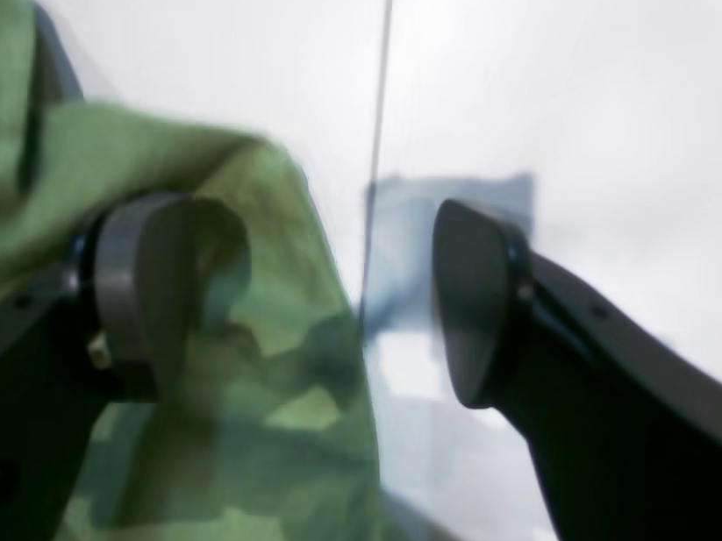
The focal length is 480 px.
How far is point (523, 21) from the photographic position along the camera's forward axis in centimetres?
10.2

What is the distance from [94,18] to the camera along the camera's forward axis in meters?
0.11

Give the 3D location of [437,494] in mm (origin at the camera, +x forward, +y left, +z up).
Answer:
(139, -21, -63)

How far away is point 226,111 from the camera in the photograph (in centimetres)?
11.3

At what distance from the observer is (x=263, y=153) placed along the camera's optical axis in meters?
0.11

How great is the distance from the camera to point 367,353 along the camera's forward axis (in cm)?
12.9

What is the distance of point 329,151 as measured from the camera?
0.11m

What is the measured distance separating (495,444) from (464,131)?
0.267 feet

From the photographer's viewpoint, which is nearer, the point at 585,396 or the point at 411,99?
the point at 585,396

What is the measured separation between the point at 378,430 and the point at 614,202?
8.2 cm

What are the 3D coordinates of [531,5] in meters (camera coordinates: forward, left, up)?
(0.101, -0.034, 0.053)

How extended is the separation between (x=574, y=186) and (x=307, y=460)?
0.316ft

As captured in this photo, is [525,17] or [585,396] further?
[525,17]

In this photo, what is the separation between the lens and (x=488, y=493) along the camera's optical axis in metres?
0.14

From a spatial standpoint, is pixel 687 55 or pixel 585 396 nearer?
pixel 585 396

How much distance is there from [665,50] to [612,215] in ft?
0.11

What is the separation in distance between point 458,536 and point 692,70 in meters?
0.13

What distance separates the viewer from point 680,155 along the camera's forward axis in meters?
0.11

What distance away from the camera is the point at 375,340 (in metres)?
0.13

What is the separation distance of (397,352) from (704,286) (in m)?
0.07

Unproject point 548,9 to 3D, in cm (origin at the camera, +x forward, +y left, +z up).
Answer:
(10.1, -3.7, 5.2)
